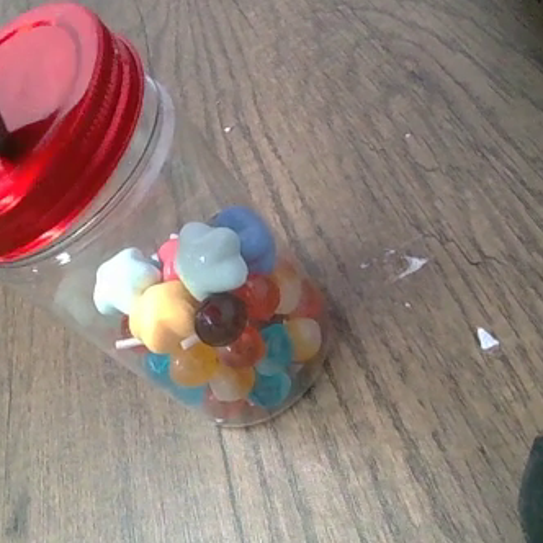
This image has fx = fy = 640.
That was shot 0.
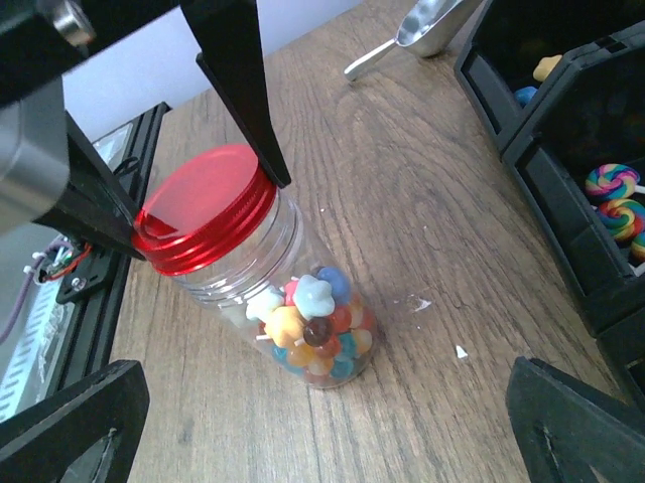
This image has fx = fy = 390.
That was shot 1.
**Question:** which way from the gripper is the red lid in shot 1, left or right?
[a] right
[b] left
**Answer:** [b]

